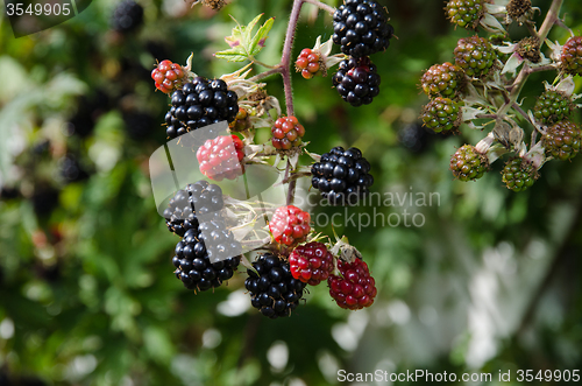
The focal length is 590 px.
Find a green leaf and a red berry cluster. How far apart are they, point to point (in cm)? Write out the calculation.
Green leaf: at (246, 41), depth ≈ 17.3 cm
Red berry cluster: at (353, 285), depth ≈ 17.0 cm
Difference across the image ≈ 7.7 cm
Depth difference = 17.3 − 17.0 = 0.3 cm
Total distance = √(difference across the image² + depth difference²) = √(7.7² + 0.3²) = 7.7 cm
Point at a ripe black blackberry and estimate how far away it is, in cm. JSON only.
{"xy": [200, 106], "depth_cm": 16.0}
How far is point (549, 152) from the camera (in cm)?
16.7
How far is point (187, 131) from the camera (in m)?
0.17
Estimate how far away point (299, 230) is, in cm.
16.2
